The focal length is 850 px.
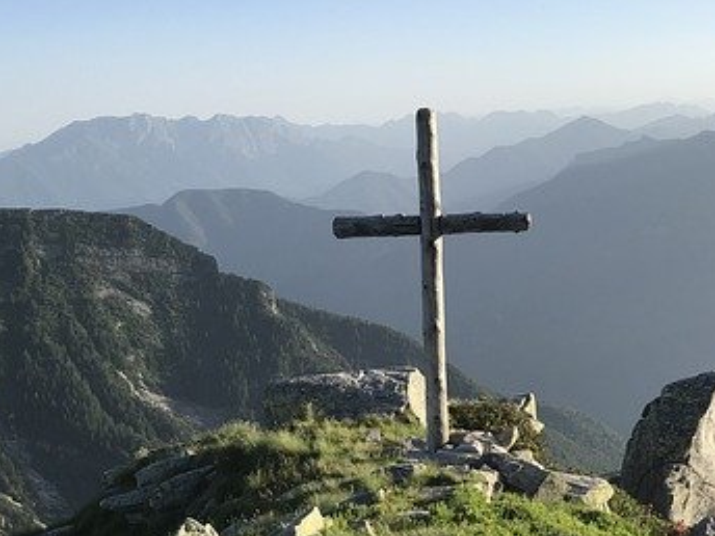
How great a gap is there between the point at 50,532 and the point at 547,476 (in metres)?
19.4

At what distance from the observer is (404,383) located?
2709 cm

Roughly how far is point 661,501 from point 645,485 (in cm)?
141

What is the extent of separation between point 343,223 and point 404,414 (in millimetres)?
7899

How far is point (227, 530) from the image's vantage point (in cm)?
1607

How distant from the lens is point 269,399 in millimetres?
28904

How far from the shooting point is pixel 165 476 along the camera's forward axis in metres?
25.4

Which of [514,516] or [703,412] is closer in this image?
[514,516]

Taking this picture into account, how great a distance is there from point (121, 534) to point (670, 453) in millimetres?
15495

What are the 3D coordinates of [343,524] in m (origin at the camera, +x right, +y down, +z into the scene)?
(-0.22, 4.22, 13.71)

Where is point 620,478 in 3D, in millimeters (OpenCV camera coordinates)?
(8100, 6502, 25090)

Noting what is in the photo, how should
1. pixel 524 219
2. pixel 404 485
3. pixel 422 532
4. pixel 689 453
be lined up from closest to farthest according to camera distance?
pixel 422 532 → pixel 404 485 → pixel 524 219 → pixel 689 453

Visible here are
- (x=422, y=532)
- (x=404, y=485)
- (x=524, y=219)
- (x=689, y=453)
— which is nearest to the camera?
(x=422, y=532)

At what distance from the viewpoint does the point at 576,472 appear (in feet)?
69.9

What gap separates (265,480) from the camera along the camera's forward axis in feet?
62.6

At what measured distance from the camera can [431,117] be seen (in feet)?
65.3

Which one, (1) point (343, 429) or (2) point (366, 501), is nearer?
(2) point (366, 501)

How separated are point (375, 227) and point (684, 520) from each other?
11.2 m

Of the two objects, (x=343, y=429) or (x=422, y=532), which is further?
(x=343, y=429)

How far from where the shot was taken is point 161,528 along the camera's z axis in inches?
864

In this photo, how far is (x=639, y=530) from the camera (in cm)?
1716

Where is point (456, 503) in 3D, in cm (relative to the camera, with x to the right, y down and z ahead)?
(177, 425, 1487)

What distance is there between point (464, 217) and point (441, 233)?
728 millimetres
